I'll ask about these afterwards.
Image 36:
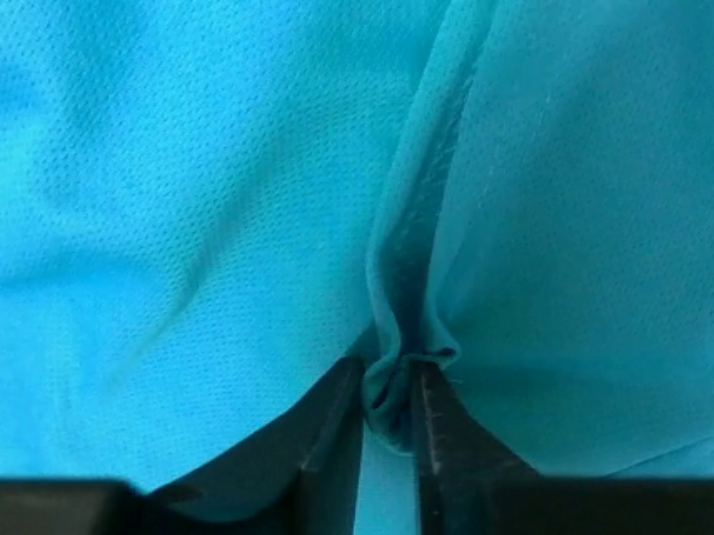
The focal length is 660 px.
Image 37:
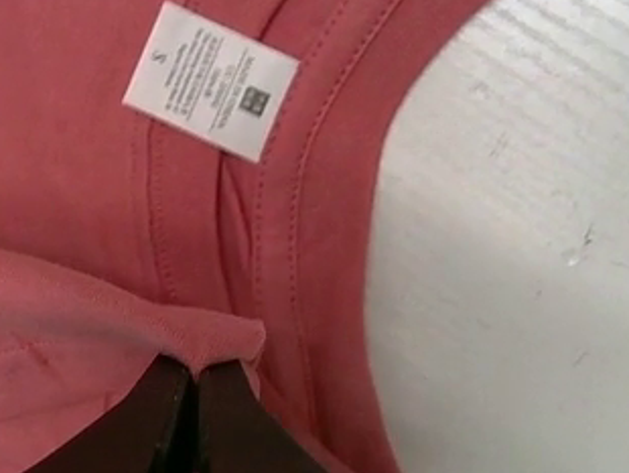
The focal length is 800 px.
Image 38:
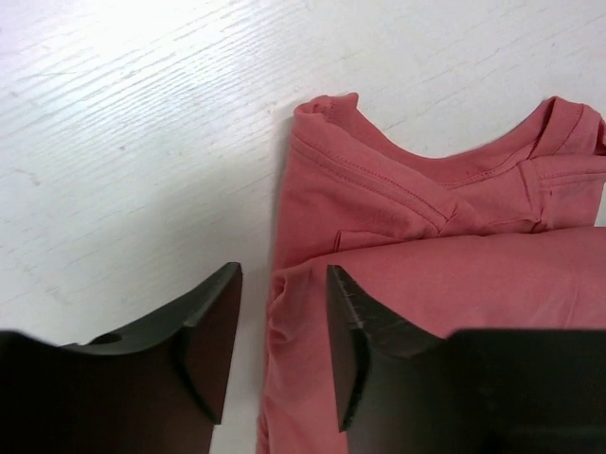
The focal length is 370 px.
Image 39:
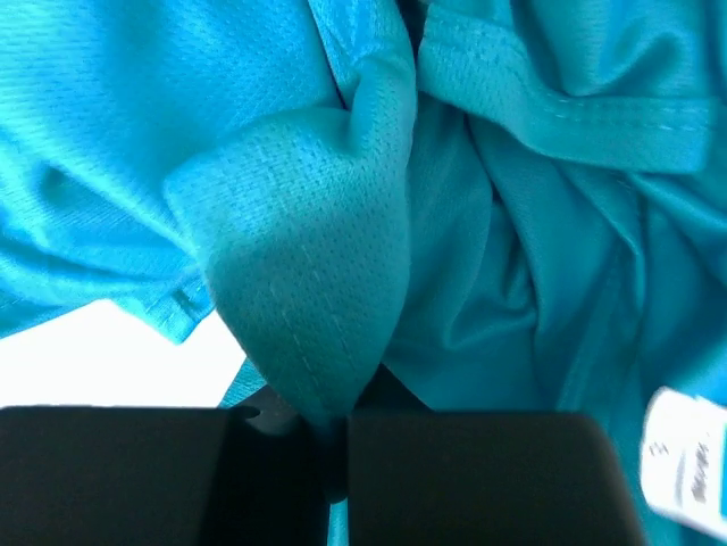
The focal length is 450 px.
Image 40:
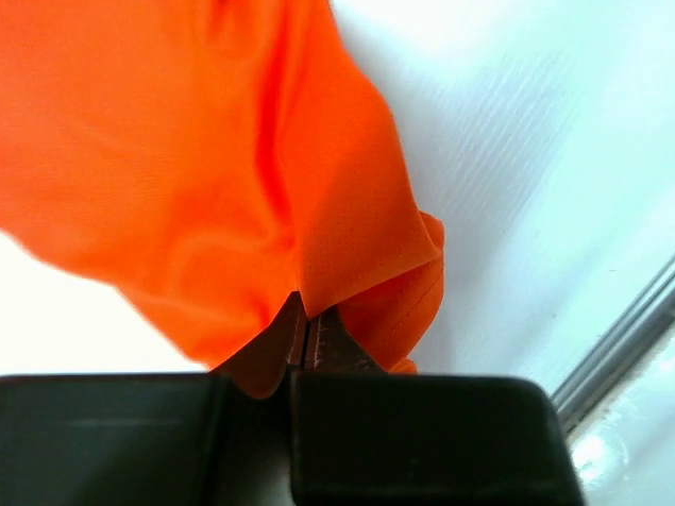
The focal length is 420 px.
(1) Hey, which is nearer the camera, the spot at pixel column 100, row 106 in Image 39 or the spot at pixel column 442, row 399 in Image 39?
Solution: the spot at pixel column 100, row 106 in Image 39
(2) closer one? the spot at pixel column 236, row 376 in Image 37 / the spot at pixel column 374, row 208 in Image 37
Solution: Going with the spot at pixel column 236, row 376 in Image 37.
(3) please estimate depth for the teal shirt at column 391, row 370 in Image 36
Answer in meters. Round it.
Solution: Maybe 0.14 m.
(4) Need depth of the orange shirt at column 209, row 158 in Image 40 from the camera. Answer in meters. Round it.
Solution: Maybe 0.19 m.
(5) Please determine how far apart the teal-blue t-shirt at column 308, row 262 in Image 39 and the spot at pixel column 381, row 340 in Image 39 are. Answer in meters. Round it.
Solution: 0.02 m or so.
